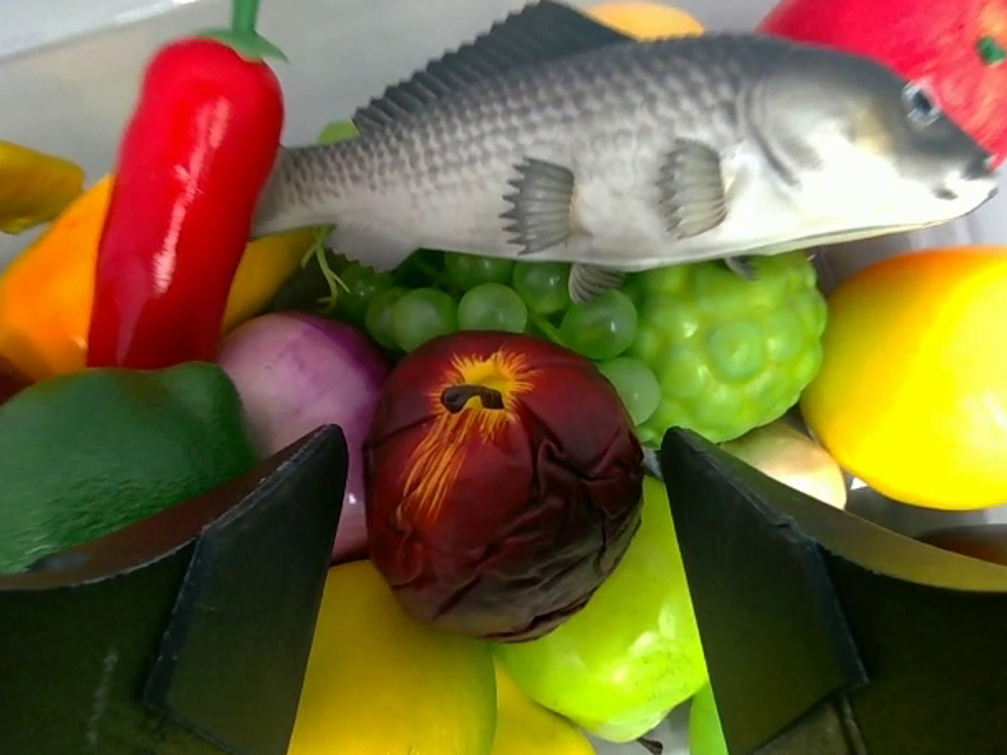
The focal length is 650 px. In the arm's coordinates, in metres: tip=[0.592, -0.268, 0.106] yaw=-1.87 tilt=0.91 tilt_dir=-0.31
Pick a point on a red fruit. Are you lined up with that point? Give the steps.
Red fruit: at (505, 469)
Spot straight below the gripper: (509, 447)
Error right in the picture ≈ -0.001 m
Error up in the picture ≈ -0.001 m
Picture right, in the arm's axes = (cos(yaw), sin(yaw)) = (cos(-1.87), sin(-1.87)) = (-0.295, -0.956)
Picture up, in the arm's axes = (-sin(yaw), cos(yaw)) = (0.956, -0.295)
Move = error right * picture right + error up * picture up = -0.001 * (-0.295, -0.956) + (-0.001) * (0.956, -0.295) = (-0.001, 0.001) m
Target = tip + move = (0.592, -0.268) + (-0.001, 0.001) = (0.591, -0.267) m
Length of the move = sqrt((-0.001)^2 + 0.001^2) = 0.001 m
Lined up (within 0.02 m)? 0.001 < 0.02, so yes
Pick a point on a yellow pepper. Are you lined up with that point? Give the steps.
Yellow pepper: at (38, 303)
Spot straight below the gripper: (509, 447)
Error right in the picture ≈ -0.129 m
Error up in the picture ≈ 0.035 m
Picture right, in the arm's axes = (cos(yaw), sin(yaw)) = (cos(-1.87), sin(-1.87)) = (-0.295, -0.956)
Picture up, in the arm's axes = (-sin(yaw), cos(yaw)) = (0.956, -0.295)
Move = error right * picture right + error up * picture up = -0.129 * (-0.295, -0.956) + 0.035 * (0.956, -0.295) = (0.072, 0.113) m
Target = tip + move = (0.592, -0.268) + (0.072, 0.113) = (0.664, -0.155) m
Length of the move = sqrt(0.072^2 + 0.113^2) = 0.134 m
Lined up (within 0.02 m)? 0.134 >= 0.02, so no
